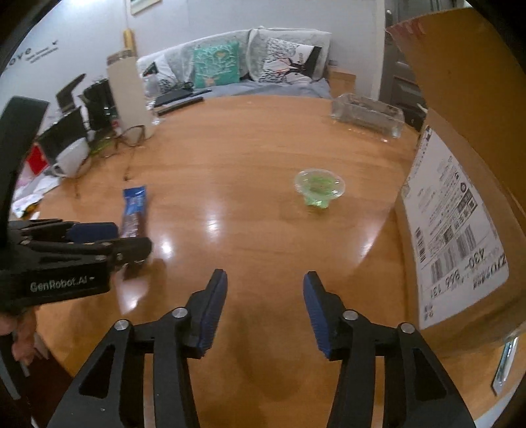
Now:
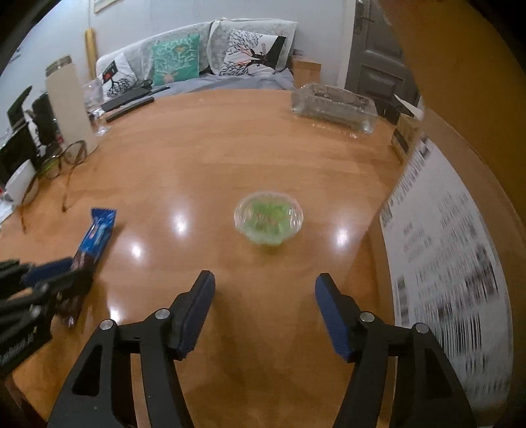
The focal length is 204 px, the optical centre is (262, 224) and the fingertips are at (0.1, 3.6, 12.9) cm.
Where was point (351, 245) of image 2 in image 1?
[378, 222]
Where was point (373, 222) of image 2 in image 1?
[397, 200]
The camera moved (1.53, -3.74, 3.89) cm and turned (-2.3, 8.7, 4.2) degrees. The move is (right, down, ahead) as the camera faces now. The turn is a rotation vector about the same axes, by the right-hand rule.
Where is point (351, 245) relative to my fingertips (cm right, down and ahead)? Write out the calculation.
Match in image 1: (378, 222)
Lens distortion: too large to triangulate
Depth ≈ 14.9 cm
Right of the camera ≈ 7.0 cm
Down from the camera ≈ 1.6 cm
From the fingertips = (right, down, depth) − fingertips = (7.0, 1.6, 14.9) − (0.1, 3.6, 12.9) = (6.9, -2.0, 2.0) cm
Between the fingers? no
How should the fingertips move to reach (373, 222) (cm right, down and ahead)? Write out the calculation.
Match in image 1: (397, 200)
Lens distortion: too large to triangulate
Depth ≈ 14.0 cm
Right of the camera ≈ 8.6 cm
Down from the camera ≈ -0.2 cm
From the fingertips = (right, down, depth) − fingertips = (8.6, -0.2, 14.0) − (0.1, 3.6, 12.9) = (8.5, -3.8, 1.1) cm
Between the fingers? no
